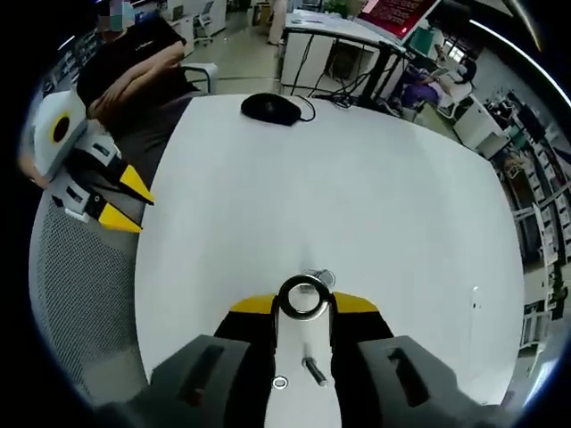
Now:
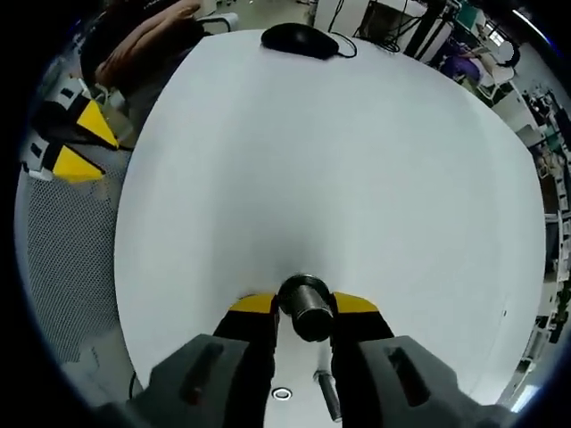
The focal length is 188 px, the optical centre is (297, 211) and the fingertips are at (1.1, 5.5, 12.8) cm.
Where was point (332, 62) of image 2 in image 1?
[296, 127]
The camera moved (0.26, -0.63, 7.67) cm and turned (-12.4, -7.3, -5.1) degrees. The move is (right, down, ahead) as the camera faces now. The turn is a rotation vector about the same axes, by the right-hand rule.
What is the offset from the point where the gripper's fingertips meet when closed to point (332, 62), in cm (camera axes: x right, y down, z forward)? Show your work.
In image 1: (296, 127)
Lens distortion: too large to triangulate
Depth: about 19.1 cm
Right of the camera: about 4.7 cm
Down from the camera: about -20.1 cm
From the fingertips = (right, down, depth) - fingertips = (4.7, -20.1, 19.1) - (1.1, 5.5, 12.8) = (3.6, -25.6, 6.3) cm
Between the fingers? no
